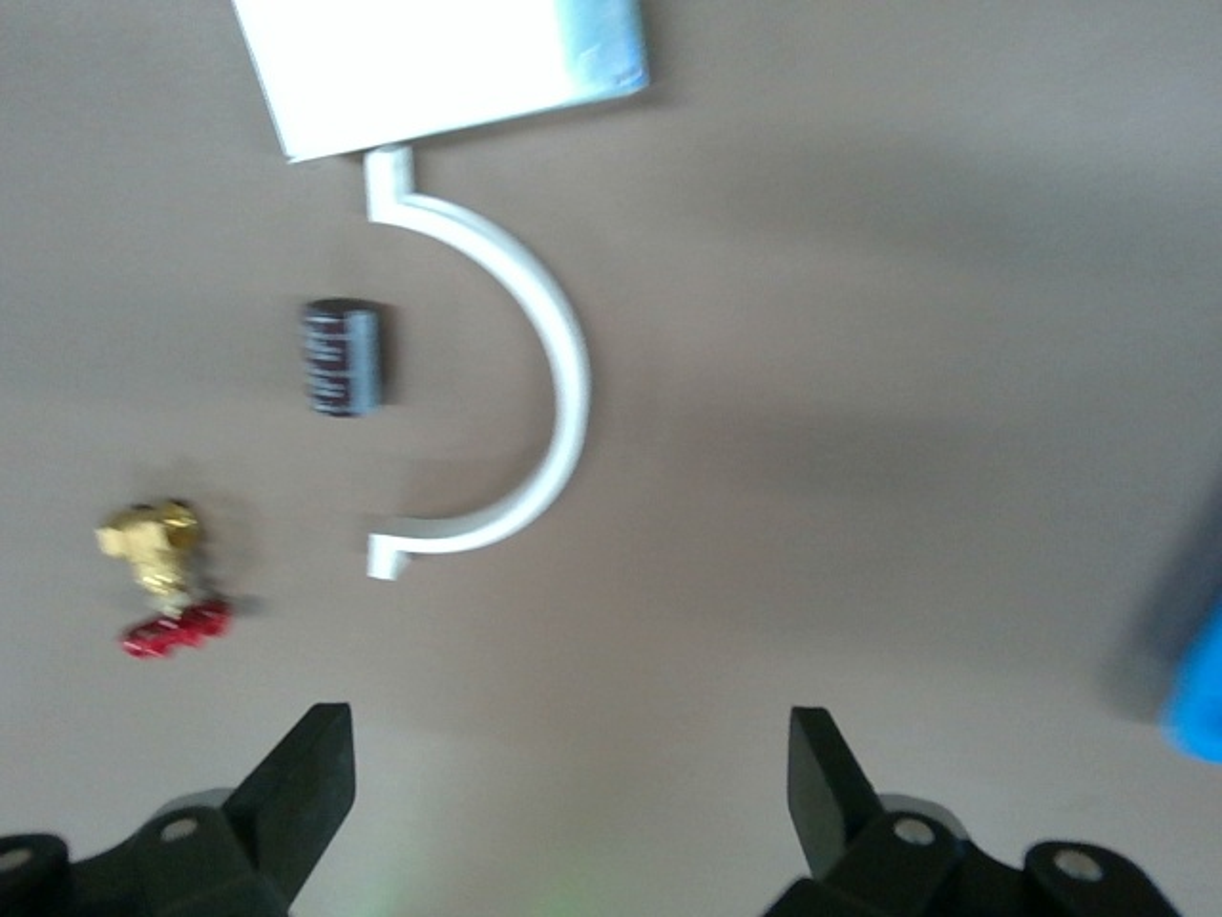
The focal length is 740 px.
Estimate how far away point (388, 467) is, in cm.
36.3
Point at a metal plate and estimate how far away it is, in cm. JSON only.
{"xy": [430, 67], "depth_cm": 24.8}
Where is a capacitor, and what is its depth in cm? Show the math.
Position in the image: (346, 360)
Opposite edges: (304, 358), (382, 358)
Size in pixels = 382 - 304 = 78 px
Physical size ~ 3.2 cm
Depth = focal length * physical size / size in pixels = 740 * 3.2 / 78 = 30.4 cm
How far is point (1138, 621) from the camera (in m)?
0.38
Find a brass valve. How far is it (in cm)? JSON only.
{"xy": [157, 574], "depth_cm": 37.2}
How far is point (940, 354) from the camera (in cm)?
32.4
